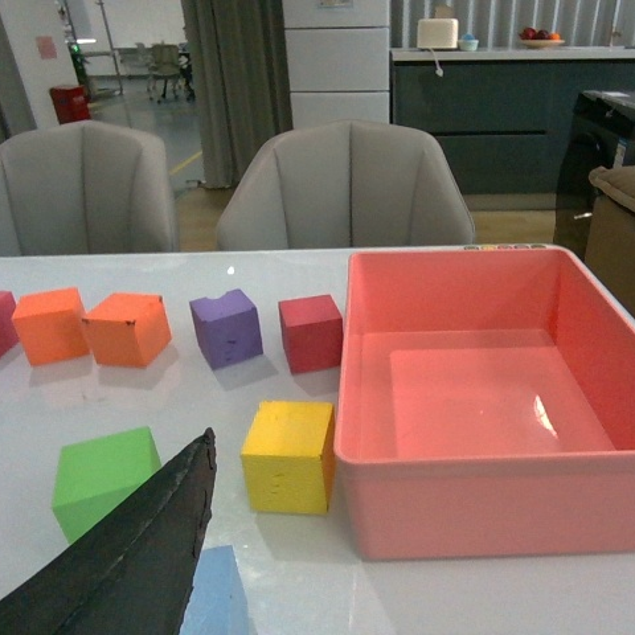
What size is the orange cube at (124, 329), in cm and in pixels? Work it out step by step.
Actual size: about 8.8 cm
Edges: (86, 327), (169, 332)
Size in the image = sqrt((169 - 86)^2 + (332 - 327)^2) = 83 px
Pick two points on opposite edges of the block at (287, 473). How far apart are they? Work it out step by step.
Actual size: about 8.3 cm
Edges: (286, 513), (289, 403)
Size in the image = sqrt((289 - 286)^2 + (513 - 403)^2) = 110 px
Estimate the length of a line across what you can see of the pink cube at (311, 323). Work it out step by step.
Actual size: about 7.8 cm
Edges: (308, 298), (317, 369)
Size in the image = sqrt((317 - 308)^2 + (369 - 298)^2) = 72 px
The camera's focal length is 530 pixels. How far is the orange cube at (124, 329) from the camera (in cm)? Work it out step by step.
Distance from the camera = focal length * actual size / size in the image = 530 * 8.8 / 83 = 56.2 cm
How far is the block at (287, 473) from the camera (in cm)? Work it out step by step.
Distance from the camera = focal length * actual size / size in the image = 530 * 8.3 / 110 = 40.0 cm
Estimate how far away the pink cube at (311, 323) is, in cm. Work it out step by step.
Distance from the camera = focal length * actual size / size in the image = 530 * 7.8 / 72 = 57.4 cm
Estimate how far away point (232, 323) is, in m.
0.565
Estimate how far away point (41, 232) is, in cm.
108.1
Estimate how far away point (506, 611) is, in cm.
34.0
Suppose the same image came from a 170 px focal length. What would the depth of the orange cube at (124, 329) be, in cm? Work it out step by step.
Distance from the camera = focal length * actual size / size in the image = 170 * 8.8 / 83 = 18.0 cm
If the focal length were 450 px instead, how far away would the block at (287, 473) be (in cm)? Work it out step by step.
Distance from the camera = focal length * actual size / size in the image = 450 * 8.3 / 110 = 34.0 cm
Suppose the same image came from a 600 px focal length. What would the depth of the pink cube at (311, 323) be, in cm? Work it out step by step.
Distance from the camera = focal length * actual size / size in the image = 600 * 7.8 / 72 = 65.0 cm
